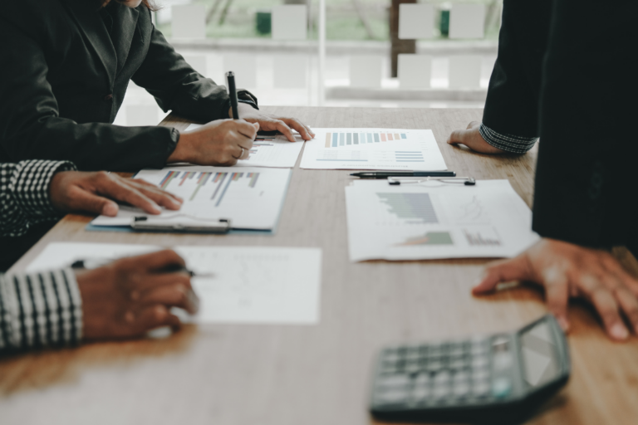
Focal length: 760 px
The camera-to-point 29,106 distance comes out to 40.9 inches.
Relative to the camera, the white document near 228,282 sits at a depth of 30.2 inches.
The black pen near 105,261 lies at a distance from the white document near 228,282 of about 5.0 inches.
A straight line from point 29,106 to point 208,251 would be 15.7 inches long.
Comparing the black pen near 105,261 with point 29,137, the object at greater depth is point 29,137.
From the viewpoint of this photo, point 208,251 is 32.3 inches away.
